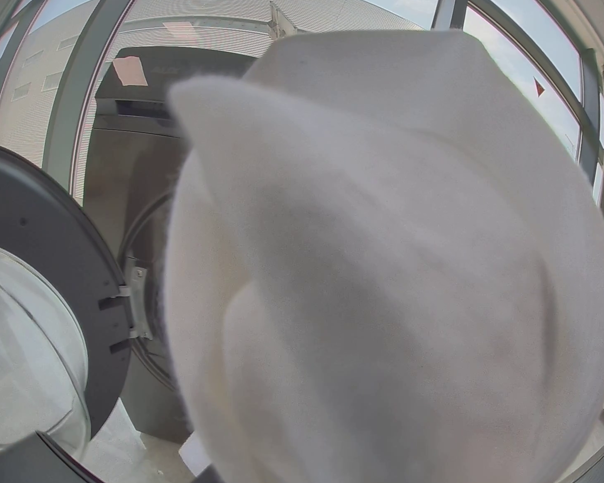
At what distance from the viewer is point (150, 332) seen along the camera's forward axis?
0.311m

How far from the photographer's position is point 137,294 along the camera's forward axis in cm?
29.2

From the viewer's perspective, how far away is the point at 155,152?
246 millimetres

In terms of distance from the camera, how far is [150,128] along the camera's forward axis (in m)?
0.235

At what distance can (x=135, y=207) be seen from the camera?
26.1 cm

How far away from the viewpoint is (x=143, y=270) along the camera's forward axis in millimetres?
288

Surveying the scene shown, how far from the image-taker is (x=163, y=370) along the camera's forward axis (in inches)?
13.04

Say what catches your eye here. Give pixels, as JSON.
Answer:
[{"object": "white garment", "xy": [388, 292]}]

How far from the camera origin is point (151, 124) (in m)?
0.233
